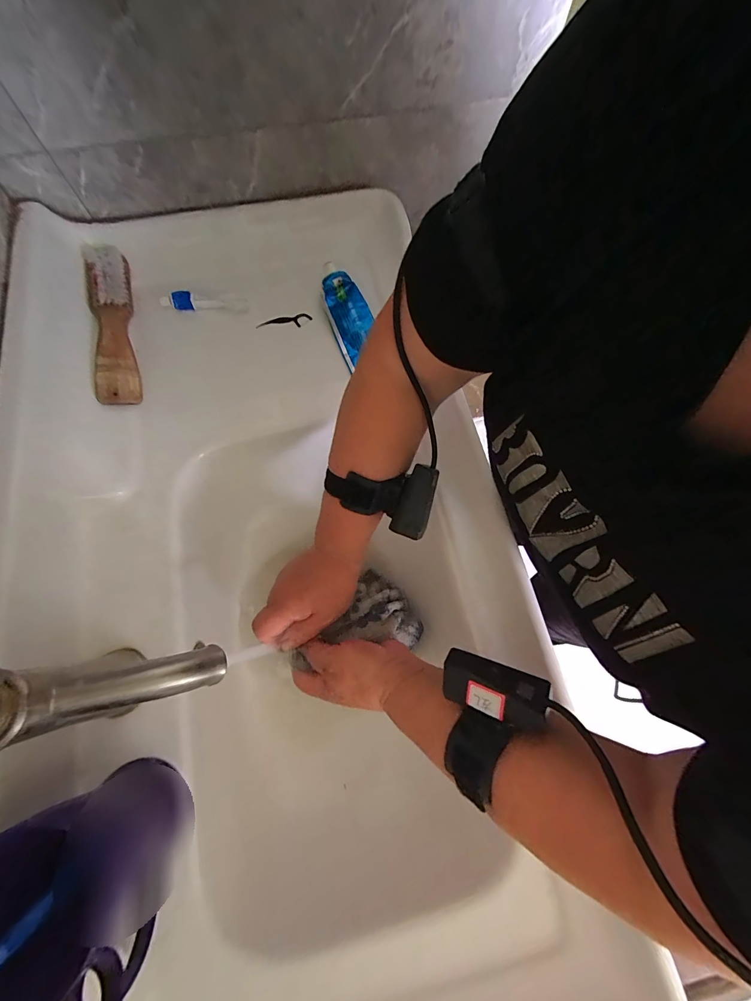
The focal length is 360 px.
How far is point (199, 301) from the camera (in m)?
0.46
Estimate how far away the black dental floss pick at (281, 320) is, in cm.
46.5
